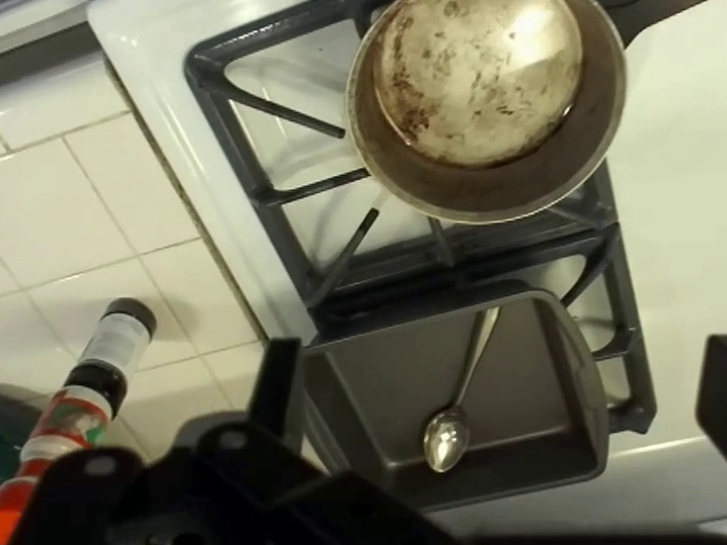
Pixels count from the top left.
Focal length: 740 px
> The spot at x=230, y=158 or the dark baking pan located at x=524, y=378, which one's closer? Reply in plain English.
The spot at x=230, y=158 sits closer.
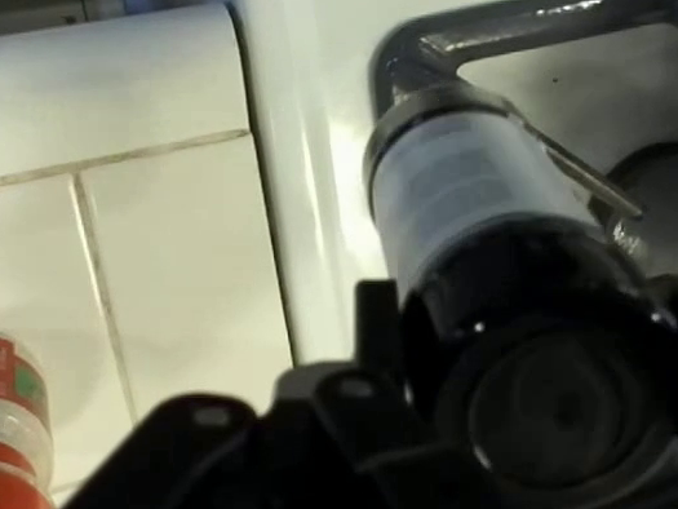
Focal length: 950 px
> The spot at x=527, y=414 or the spot at x=91, y=100, which one's closer? Reply in plain English.
The spot at x=527, y=414 sits closer.
